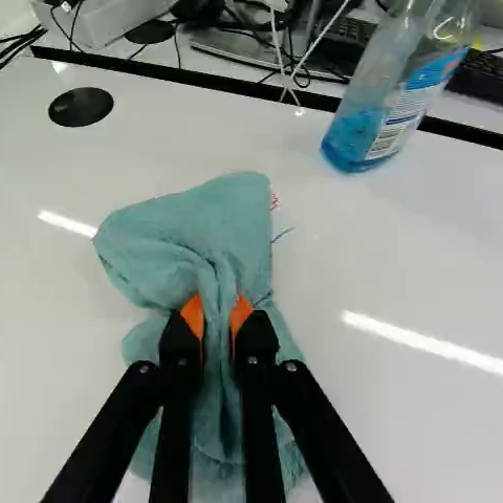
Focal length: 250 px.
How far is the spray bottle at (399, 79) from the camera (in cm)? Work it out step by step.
True size ≈ 7.8 cm
Endpoints: (360, 58), (433, 98)
Size in the image = √((433 - 360)² + (98 - 58)²) = 83 px
Depth = focal length × true size / size in the image = 250 × 7.8 / 83 = 23.5 cm
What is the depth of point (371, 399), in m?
0.19
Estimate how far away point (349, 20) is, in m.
0.40
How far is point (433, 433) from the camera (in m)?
0.18
